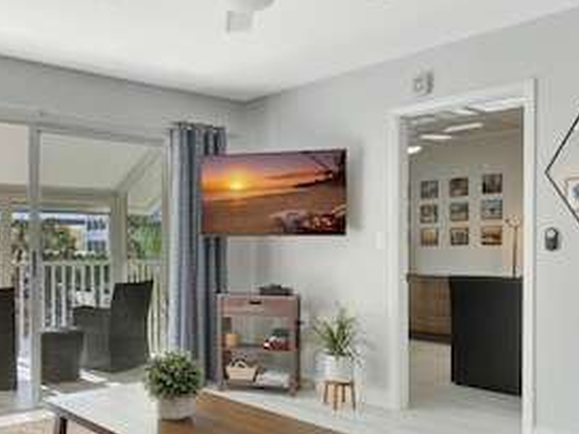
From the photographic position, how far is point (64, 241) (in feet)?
14.6

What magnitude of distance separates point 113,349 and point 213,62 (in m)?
2.26

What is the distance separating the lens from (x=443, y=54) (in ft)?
13.9

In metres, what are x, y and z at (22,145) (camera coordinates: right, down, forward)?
(-2.38, -0.63, 5.22)

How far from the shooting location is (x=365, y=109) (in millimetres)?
4672

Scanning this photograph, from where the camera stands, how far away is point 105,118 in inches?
177

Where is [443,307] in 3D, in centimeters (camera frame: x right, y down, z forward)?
(173, 108, 740)

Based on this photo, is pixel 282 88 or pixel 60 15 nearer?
pixel 60 15

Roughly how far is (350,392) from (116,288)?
1.93 m

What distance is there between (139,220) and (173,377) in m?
2.78

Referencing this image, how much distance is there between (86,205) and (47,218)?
0.38m

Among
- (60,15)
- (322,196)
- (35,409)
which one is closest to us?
(60,15)

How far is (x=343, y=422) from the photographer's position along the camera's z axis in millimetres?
3984

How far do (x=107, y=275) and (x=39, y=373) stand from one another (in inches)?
39.8

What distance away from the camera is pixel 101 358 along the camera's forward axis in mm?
4557

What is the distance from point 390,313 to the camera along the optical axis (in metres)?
4.45

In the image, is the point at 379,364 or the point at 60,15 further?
the point at 379,364

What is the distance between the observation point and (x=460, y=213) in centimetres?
774

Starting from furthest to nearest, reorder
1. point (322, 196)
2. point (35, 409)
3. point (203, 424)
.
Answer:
point (322, 196)
point (35, 409)
point (203, 424)

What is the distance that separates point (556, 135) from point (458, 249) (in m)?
4.13

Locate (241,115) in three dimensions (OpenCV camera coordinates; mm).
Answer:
(-461, -877, 5540)

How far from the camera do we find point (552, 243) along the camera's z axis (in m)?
3.71

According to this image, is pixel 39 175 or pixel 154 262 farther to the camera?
pixel 154 262
